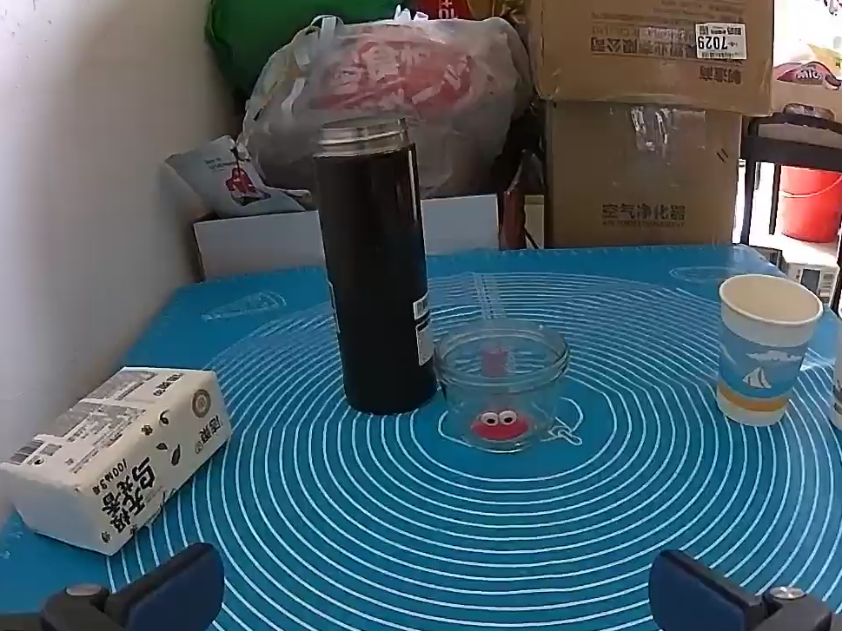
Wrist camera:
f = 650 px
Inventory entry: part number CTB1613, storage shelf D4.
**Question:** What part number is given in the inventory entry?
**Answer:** Part number CTB1613

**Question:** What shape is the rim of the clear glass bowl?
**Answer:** The rim of the glass bowl is round.

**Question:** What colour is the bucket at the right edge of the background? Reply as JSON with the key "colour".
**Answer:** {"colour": "red"}

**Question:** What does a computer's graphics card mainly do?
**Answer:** It processes and produces the images shown on a screen.

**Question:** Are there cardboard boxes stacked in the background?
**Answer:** Yes, cardboard boxes are stacked at the back.

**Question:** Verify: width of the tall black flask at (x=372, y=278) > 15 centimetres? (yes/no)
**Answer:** no

